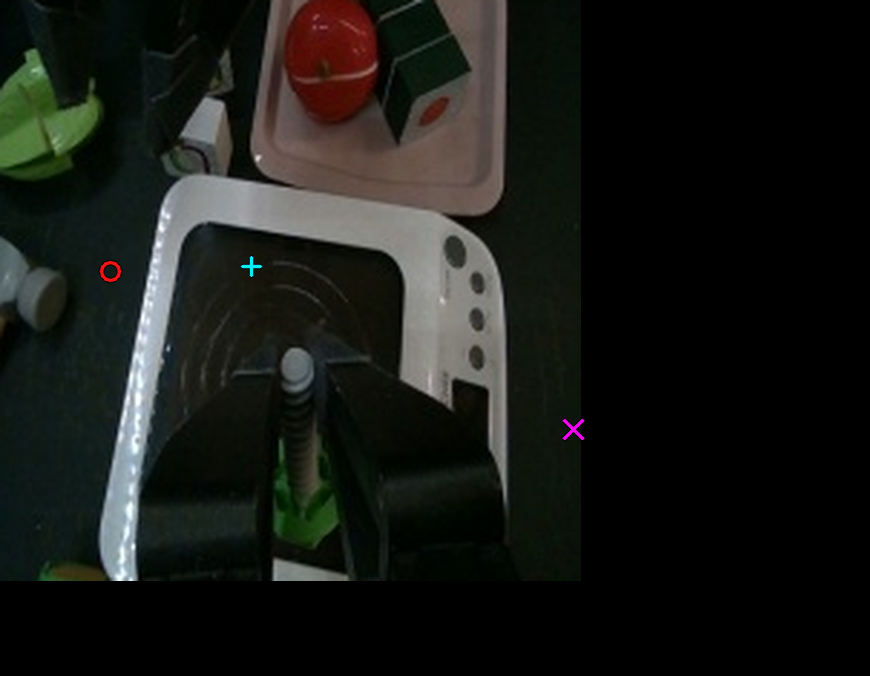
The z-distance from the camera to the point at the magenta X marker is 22.1 centimetres.
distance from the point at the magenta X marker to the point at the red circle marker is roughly 24.5 centimetres
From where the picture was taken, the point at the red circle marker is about 24.4 centimetres away.
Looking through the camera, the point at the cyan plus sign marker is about 21.9 centimetres away.
